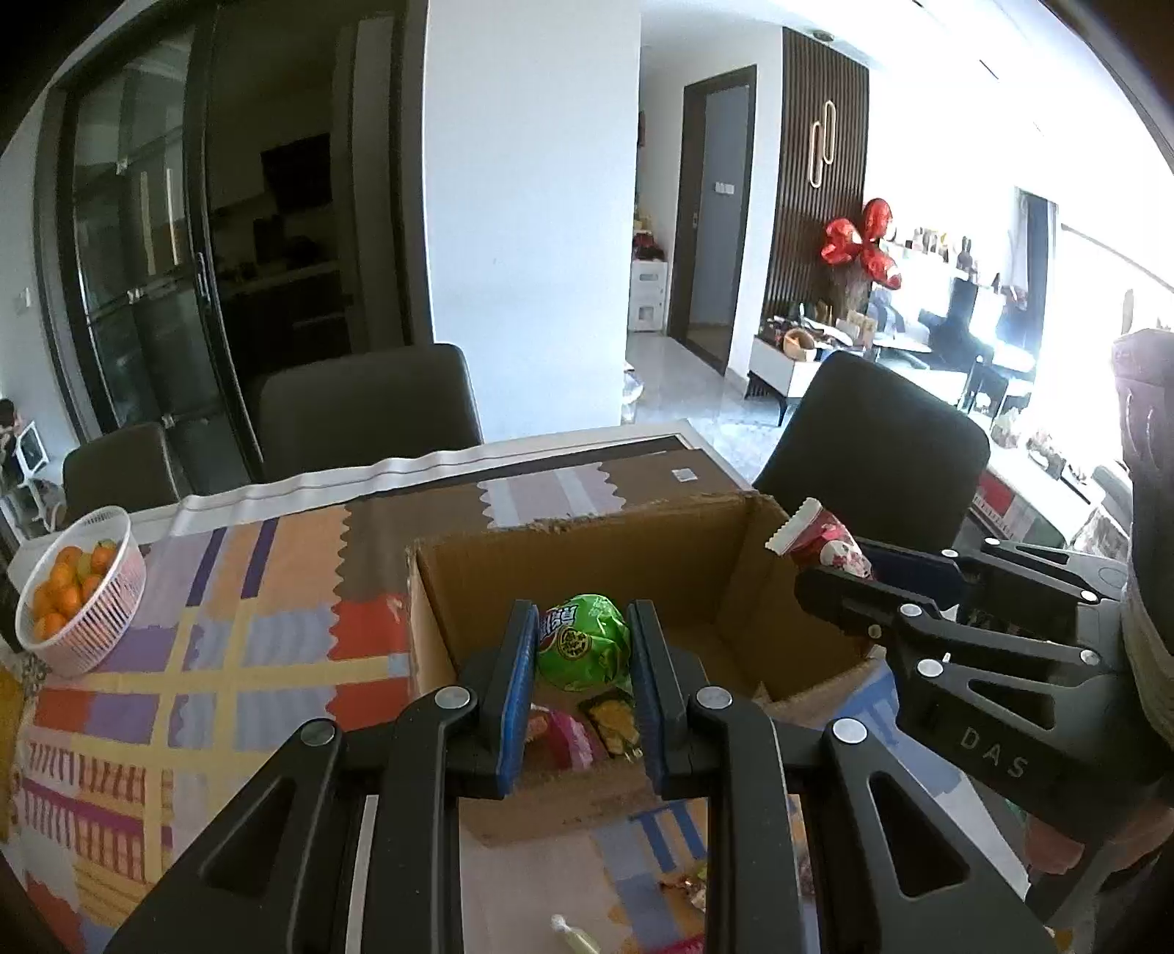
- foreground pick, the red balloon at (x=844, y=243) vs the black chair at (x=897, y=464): the black chair
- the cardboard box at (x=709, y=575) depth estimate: 0.331 m
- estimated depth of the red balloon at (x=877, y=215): 1.828 m
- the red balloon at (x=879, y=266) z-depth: 1.826 m
